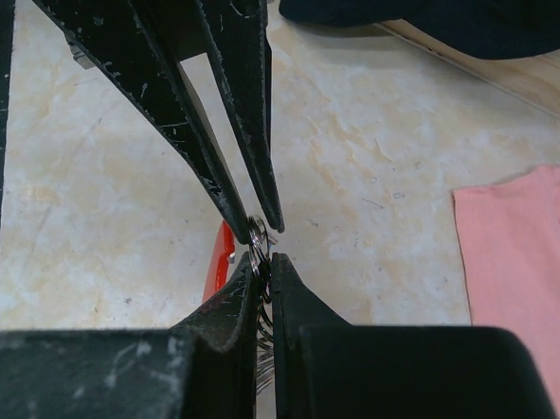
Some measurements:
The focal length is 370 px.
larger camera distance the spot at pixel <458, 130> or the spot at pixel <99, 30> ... The spot at pixel <458, 130>
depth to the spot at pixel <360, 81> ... 35.6 cm
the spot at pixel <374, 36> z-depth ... 37.9 cm
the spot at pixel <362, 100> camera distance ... 34.8 cm
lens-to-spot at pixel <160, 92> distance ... 10.0 cm
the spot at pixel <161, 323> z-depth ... 25.7 cm
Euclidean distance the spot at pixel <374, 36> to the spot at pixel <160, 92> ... 34.0 cm
